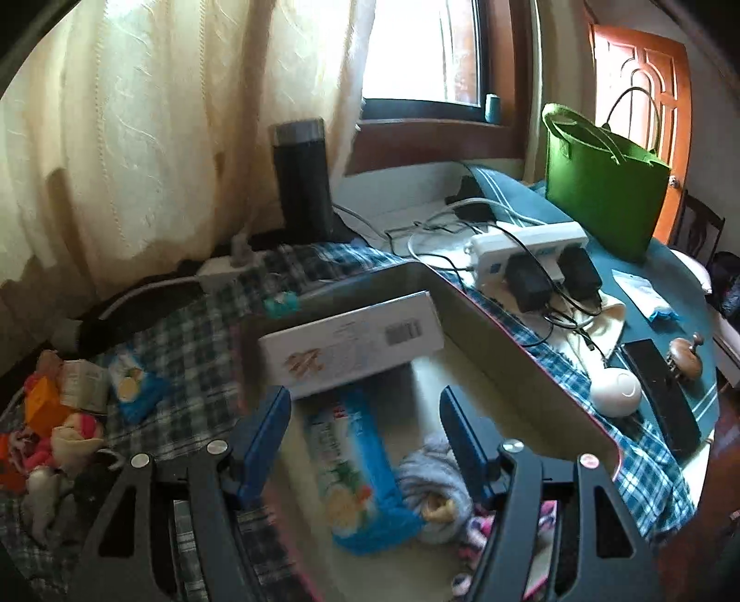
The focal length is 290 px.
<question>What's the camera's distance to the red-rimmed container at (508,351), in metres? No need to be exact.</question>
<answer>0.18</answer>
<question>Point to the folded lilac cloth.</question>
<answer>No folded lilac cloth visible</answer>
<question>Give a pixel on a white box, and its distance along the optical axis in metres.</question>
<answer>(351,342), 0.17 metres</answer>
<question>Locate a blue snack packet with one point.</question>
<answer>(361,477)</answer>
